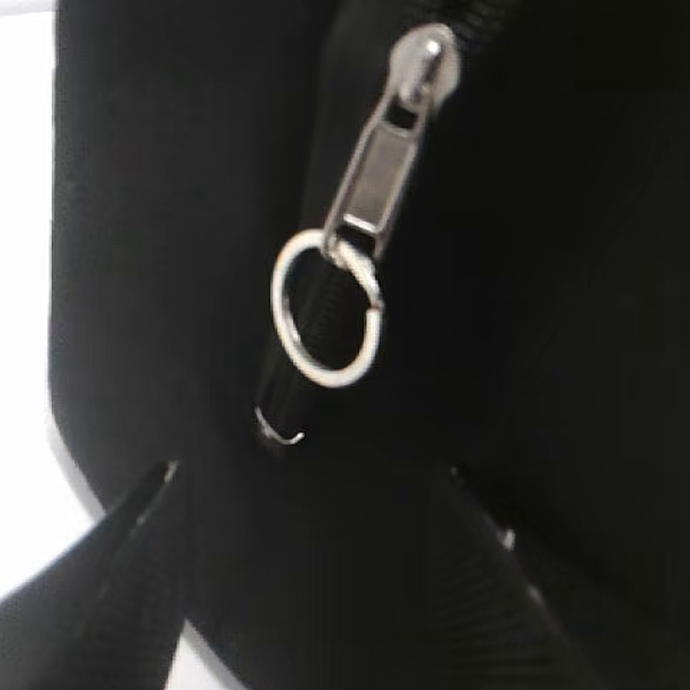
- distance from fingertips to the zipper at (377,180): 0.057 metres
